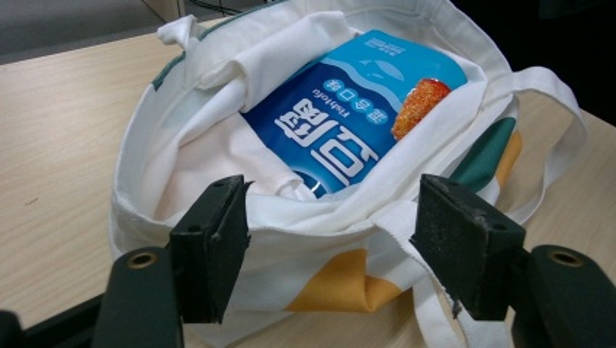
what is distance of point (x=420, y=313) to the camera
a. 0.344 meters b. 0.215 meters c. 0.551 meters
b. 0.215 meters
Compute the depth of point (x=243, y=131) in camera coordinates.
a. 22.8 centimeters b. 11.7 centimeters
a. 22.8 centimeters
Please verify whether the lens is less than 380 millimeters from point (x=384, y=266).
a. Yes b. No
a. Yes
